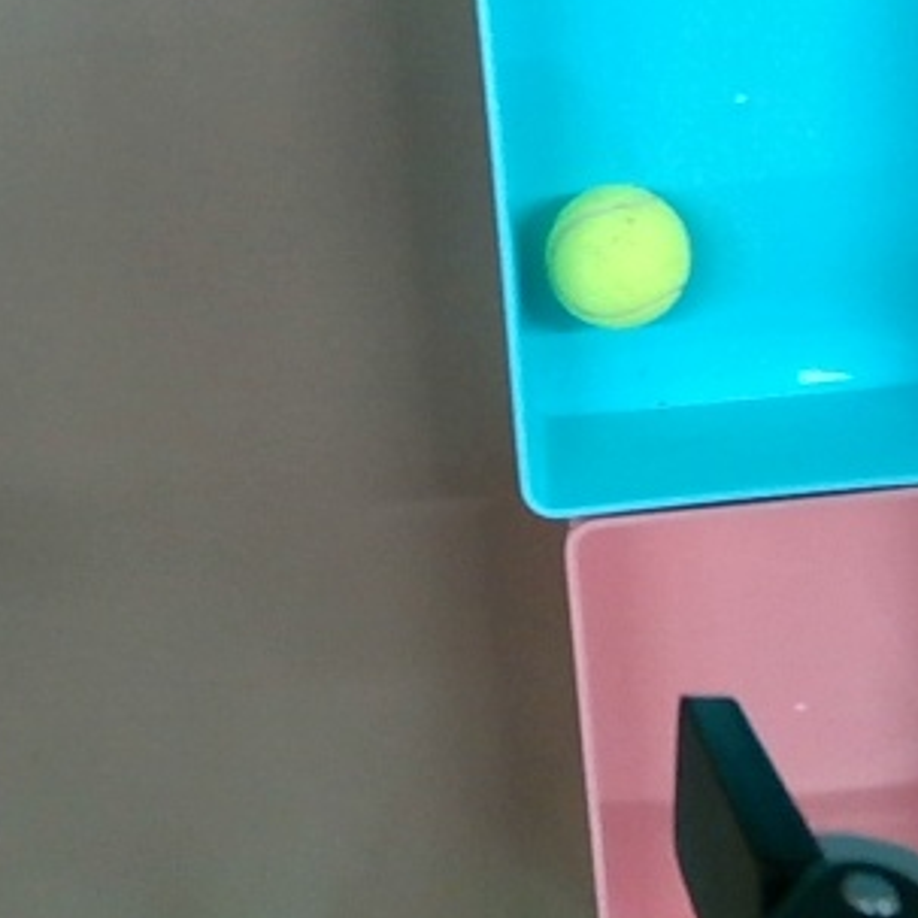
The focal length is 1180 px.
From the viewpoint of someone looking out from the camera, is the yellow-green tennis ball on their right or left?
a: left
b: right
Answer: b
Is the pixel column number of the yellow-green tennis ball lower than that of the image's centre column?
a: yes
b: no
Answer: b
